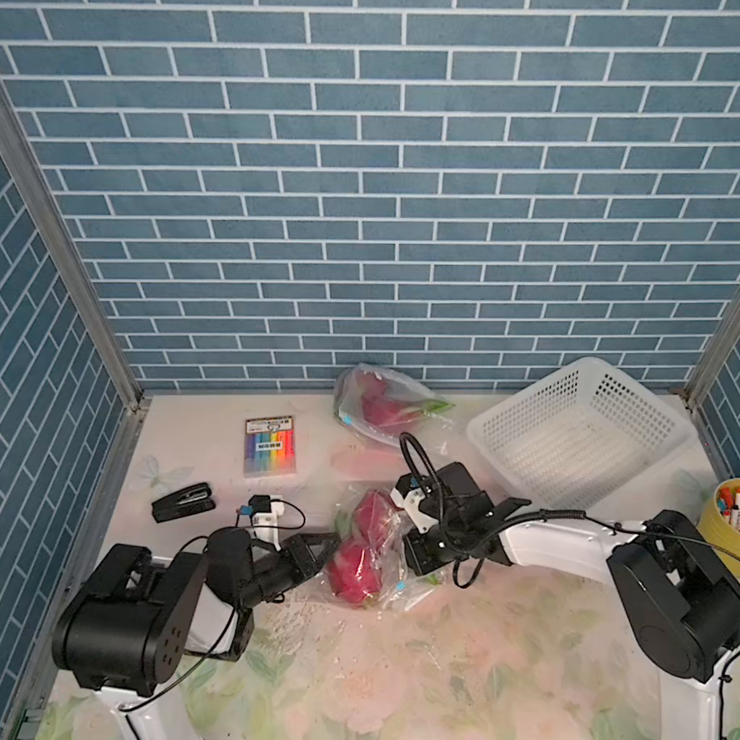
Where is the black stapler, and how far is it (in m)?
(194, 499), 1.043 m
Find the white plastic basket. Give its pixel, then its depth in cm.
(581, 431), 117.1 cm
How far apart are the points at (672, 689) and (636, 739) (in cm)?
30.2
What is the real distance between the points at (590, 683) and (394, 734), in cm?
29.5
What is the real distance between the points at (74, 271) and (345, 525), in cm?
63.8
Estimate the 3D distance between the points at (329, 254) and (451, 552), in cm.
55.1
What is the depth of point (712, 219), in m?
0.98
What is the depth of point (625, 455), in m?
1.14
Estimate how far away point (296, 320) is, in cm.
113.1
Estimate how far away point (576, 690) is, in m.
0.86
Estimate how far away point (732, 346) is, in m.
1.15
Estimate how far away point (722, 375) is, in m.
1.20
